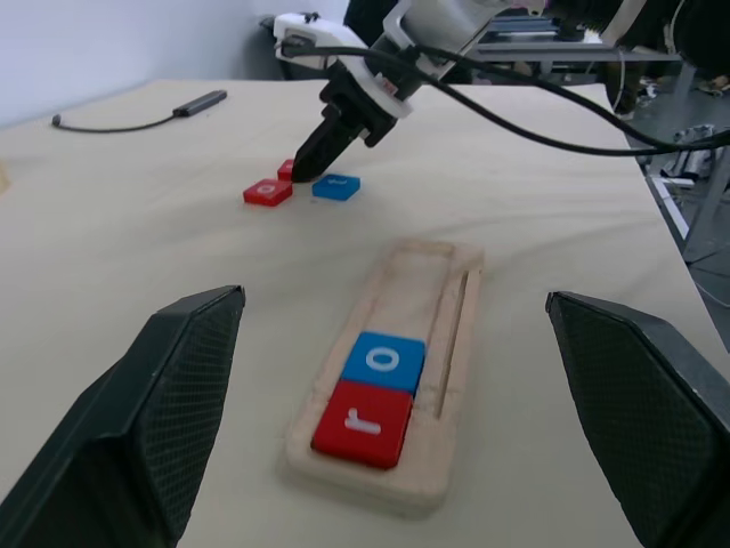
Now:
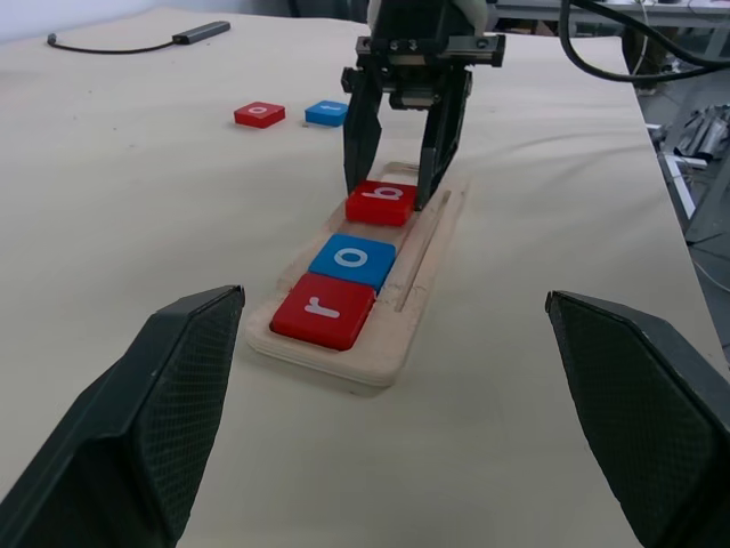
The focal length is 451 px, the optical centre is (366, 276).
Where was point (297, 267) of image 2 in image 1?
[328, 371]
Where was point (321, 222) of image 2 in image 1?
[344, 314]
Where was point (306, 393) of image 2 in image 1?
[357, 521]
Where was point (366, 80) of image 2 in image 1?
moved
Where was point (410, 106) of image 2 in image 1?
moved
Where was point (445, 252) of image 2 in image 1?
[471, 341]
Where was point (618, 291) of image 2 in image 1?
hidden
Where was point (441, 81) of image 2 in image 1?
moved
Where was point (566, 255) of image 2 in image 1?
hidden
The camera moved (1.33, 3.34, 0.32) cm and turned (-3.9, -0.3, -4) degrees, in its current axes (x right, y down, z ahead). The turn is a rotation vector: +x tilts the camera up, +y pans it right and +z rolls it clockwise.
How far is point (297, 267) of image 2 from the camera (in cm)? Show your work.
Same point in image 1: (328, 371)
Lens distortion: small
Corrected for the turn = (328, 371) rotated by (3.9, 0.3, 4) degrees = (325, 337)
Disparity in y = 337 - 267 = 70 px
Pixels from centre = 337 - 276 = 61 px
Depth = (focal length × move down - pixels from centre × move ahead) / disparity = (451 × 3.34 - 61 × 0.32) / 70 = (1506.34 - 19.52) / 70 = 1486.82 / 70 = 21.2 cm
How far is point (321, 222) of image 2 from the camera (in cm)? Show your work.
Same point in image 1: (344, 314)
Lens distortion: small
Corrected for the turn = (344, 314) rotated by (3.9, 0.3, 4) degrees = (345, 282)
Disparity in y = 282 - 222 = 60 px
Pixels from centre = 282 - 276 = 6 px
Depth = (focal length × move down - pixels from centre × move ahead) / disparity = (451 × 3.34 - 6 × 0.32) / 60 = (1506.34 - 1.92) / 60 = 1504.42 / 60 = 25.1 cm
